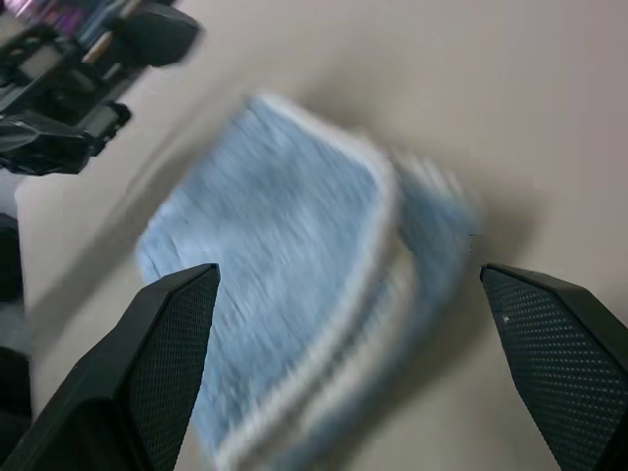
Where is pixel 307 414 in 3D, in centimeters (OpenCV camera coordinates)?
(-0.1, 5.1, 11.1)

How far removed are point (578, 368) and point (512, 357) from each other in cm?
2.2

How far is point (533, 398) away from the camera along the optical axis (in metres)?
0.079

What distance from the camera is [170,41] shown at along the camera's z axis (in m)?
0.198

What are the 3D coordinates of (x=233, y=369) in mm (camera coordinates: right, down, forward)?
(-27, 46, 135)

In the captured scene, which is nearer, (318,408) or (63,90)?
(318,408)

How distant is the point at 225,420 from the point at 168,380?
0.224 ft

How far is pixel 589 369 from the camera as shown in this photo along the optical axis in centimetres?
6.4

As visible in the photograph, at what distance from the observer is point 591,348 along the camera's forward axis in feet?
0.206

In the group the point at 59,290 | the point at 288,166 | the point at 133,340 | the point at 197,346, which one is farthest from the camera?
the point at 59,290

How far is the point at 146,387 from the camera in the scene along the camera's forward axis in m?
0.061

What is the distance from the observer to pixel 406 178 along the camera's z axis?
0.427 ft

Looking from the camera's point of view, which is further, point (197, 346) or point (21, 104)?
point (21, 104)

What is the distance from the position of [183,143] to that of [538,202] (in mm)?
226

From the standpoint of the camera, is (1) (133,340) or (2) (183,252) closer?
(1) (133,340)

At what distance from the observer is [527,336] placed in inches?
3.20

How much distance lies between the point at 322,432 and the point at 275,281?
55mm

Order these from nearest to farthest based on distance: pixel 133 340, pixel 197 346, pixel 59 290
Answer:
1. pixel 133 340
2. pixel 197 346
3. pixel 59 290

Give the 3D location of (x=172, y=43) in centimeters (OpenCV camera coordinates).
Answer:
(-7.1, -10.0, 19.8)

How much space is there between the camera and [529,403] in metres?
0.080

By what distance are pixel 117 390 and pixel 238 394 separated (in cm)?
8.0

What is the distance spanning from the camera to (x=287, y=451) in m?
0.112

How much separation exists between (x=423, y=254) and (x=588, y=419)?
6.1 cm
